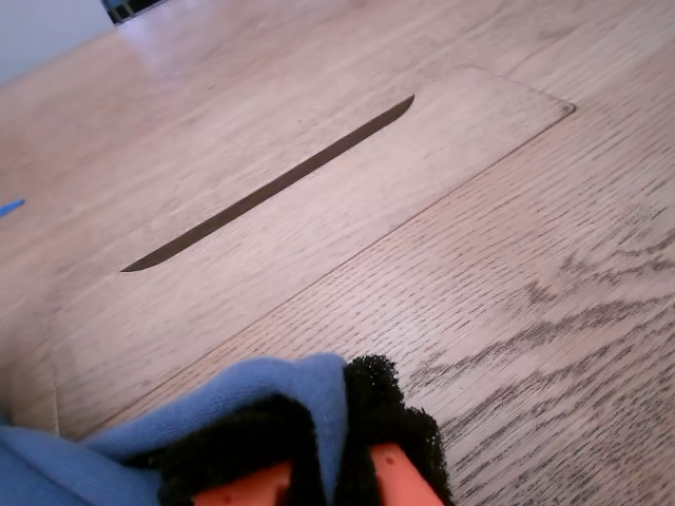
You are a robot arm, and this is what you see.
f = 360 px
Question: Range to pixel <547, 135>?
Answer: 198 mm from the camera.

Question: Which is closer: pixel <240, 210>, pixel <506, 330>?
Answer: pixel <506, 330>

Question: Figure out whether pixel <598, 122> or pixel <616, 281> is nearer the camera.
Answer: Pixel <616, 281>.

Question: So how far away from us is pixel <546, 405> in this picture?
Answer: It's 124 mm away.

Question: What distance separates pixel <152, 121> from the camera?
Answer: I'd estimate 314 mm.

